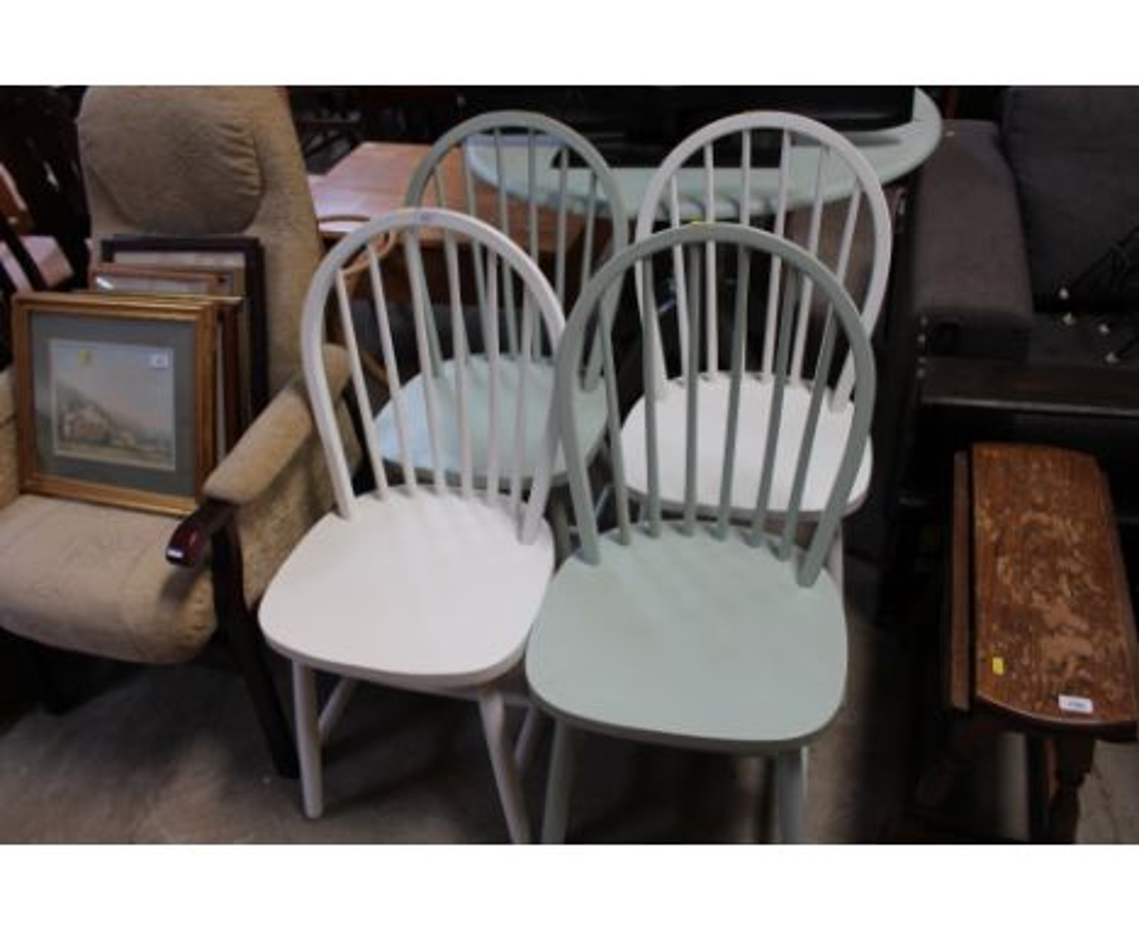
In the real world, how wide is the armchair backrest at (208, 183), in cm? 47.9 cm
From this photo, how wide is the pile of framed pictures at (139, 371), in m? 0.413 m
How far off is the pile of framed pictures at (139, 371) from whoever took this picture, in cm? 204.3 cm
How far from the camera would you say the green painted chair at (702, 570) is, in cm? 177.0 cm
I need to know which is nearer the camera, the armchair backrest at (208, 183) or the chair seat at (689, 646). the chair seat
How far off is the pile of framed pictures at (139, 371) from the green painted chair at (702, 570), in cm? 98.7 cm
